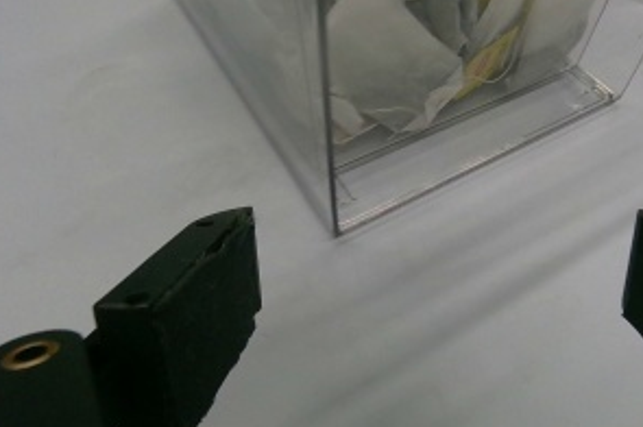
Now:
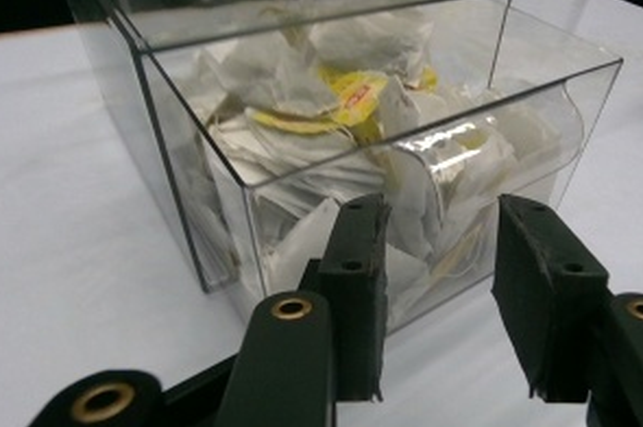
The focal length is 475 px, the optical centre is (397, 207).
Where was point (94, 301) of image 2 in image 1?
hidden
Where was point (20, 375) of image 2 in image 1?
hidden
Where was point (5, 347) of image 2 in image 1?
hidden
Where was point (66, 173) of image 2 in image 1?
[144, 82]
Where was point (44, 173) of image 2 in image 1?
[120, 81]
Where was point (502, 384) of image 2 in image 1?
out of view
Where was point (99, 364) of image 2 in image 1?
hidden
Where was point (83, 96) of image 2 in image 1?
out of view
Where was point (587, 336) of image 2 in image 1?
on the gripper
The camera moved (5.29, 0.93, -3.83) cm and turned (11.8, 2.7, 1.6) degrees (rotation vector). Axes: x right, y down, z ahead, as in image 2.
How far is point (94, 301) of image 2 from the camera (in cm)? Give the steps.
Match in image 1: hidden, so can't triangulate
Depth by eye ≈ 19.9 cm
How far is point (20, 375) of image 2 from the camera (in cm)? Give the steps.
Match in image 1: hidden, so can't triangulate
Depth by eye ≈ 17.4 cm
